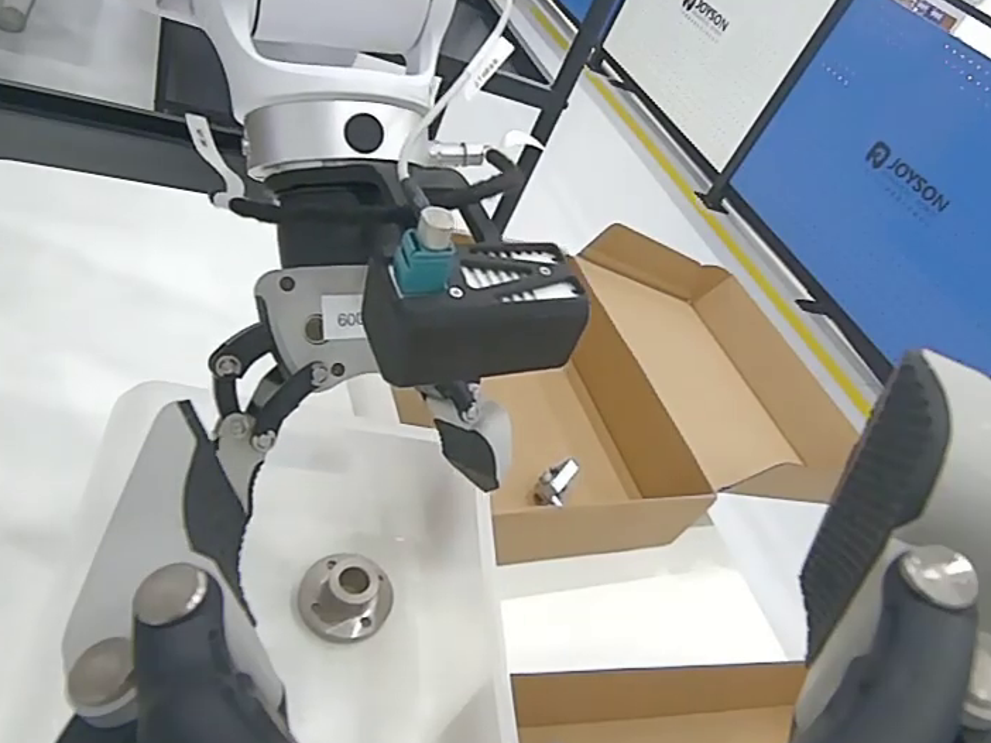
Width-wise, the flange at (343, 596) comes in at 5 cm.
